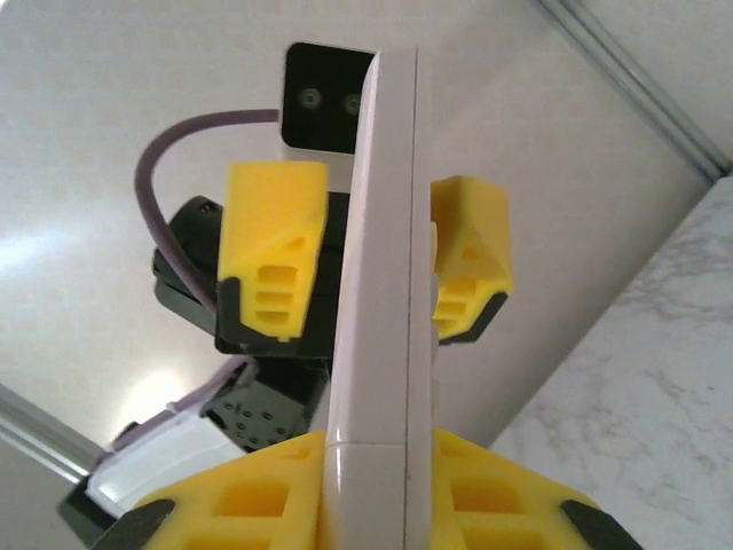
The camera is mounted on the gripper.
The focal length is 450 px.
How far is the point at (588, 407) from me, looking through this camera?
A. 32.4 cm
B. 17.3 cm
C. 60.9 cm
C. 60.9 cm
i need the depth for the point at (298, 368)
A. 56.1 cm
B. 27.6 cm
B. 27.6 cm
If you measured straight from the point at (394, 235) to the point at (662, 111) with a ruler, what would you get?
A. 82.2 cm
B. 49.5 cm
A. 82.2 cm
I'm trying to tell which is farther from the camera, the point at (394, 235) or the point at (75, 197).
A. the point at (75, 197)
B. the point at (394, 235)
A. the point at (75, 197)
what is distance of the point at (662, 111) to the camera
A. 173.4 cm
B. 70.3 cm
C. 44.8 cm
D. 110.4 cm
B. 70.3 cm
